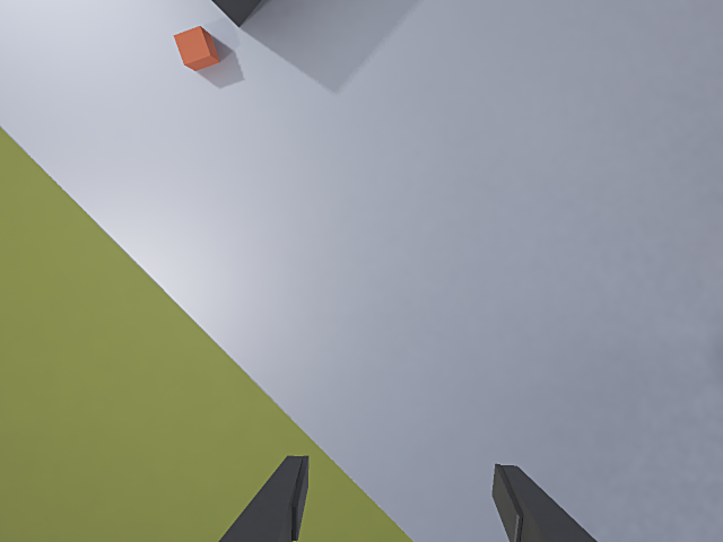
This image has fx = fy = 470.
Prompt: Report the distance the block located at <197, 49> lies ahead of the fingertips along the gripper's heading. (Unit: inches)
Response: about 11.1 in

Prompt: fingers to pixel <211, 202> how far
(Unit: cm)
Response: about 33.7 cm

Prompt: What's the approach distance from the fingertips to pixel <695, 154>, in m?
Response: about 0.291 m

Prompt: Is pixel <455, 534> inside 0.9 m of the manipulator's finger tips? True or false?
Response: true

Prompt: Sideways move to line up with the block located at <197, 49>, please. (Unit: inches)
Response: 5.4 in left

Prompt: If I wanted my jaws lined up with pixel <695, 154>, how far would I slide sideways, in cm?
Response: 25.0 cm right

